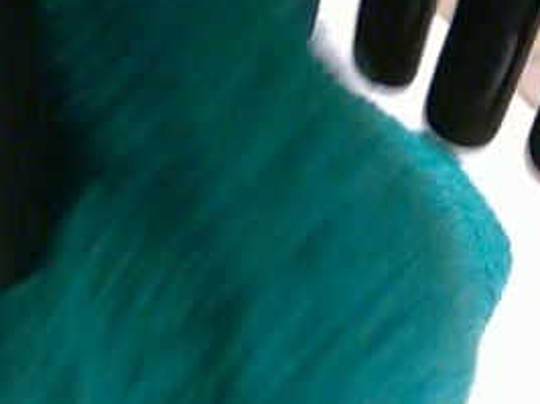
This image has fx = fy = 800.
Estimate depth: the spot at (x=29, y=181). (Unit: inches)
approx. 3.3 in
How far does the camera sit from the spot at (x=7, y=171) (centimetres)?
approx. 8.0 cm
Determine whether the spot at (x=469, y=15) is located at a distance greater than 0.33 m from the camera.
no
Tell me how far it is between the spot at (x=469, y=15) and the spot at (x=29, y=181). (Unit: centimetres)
approx. 9.2 cm
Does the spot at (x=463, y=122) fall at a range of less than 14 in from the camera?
yes
